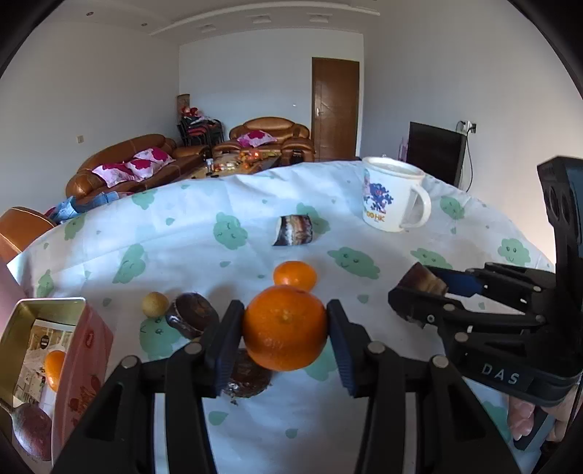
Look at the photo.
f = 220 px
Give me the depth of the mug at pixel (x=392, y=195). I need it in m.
0.273 metres.
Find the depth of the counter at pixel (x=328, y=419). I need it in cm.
11.3 centimetres.
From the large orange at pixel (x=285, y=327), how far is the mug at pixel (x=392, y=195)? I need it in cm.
25.4 centimetres.
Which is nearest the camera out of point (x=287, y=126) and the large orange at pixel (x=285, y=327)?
The large orange at pixel (x=285, y=327).
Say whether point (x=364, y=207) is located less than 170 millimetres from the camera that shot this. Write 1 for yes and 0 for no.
0
